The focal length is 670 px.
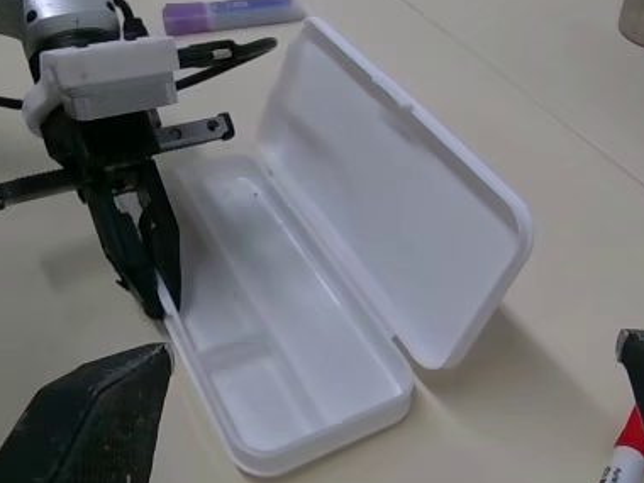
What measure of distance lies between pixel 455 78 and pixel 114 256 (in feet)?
0.931

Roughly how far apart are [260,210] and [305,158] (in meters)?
0.040

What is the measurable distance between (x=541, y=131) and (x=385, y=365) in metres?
0.218

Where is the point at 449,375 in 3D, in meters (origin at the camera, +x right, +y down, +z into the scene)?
(0.057, 0.060, 0.295)

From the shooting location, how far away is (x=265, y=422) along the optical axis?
0.924ft

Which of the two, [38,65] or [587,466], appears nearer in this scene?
[587,466]

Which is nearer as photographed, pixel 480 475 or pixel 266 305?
pixel 480 475

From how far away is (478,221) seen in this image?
0.266m

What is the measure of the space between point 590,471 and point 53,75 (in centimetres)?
26.8

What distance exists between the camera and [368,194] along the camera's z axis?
32.3cm

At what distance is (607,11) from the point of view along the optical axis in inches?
21.44

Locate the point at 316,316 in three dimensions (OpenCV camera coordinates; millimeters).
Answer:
(-3, 36, 322)

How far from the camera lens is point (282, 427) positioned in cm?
27.9

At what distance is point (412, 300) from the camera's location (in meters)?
0.297

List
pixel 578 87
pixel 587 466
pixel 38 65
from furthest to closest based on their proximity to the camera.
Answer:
pixel 578 87 → pixel 38 65 → pixel 587 466

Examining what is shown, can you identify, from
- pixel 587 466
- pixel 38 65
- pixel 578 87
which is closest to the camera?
pixel 587 466

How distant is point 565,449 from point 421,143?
0.142 m

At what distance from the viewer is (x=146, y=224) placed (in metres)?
0.327

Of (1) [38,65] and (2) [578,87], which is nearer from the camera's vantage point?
(1) [38,65]

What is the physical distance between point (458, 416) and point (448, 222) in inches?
3.24

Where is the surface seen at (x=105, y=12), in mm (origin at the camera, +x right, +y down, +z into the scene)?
(-101, -106, 319)

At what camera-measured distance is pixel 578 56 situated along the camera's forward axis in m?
0.499

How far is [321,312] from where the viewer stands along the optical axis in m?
0.324
